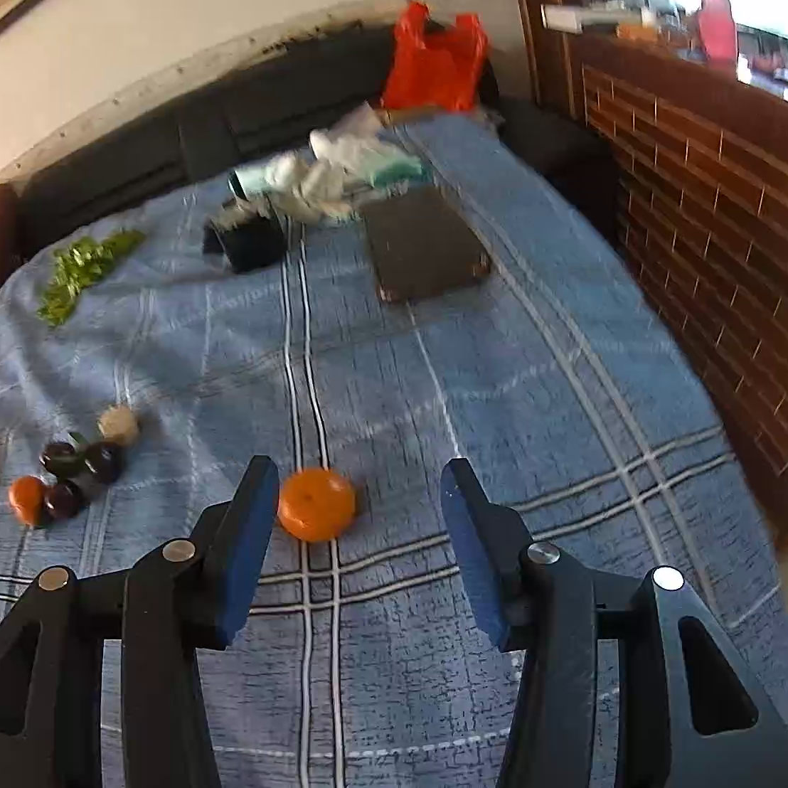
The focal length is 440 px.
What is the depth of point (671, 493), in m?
0.148
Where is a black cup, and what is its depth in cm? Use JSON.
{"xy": [254, 245], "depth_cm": 37.5}
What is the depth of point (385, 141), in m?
0.537
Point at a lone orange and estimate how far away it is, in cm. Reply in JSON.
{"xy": [316, 504], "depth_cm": 18.9}
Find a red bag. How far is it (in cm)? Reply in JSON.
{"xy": [435, 56], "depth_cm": 86.8}
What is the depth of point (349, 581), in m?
0.179
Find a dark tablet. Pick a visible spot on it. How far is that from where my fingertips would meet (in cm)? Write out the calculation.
Where the fingertips would meet: pixel (360, 474), depth ≈ 12.9 cm
Dark tablet: pixel (424, 252), depth ≈ 31.7 cm
Ahead = object depth − fingertip depth = 31.7 − 12.9 = 18.8 cm
Right of the fingertips ≈ 5.0 cm
Down from the fingertips ≈ -11.3 cm
Total distance = √(ahead² + right² + down²) = √(18.8² + 5.0² + (-11.3)²) = 22.5 cm
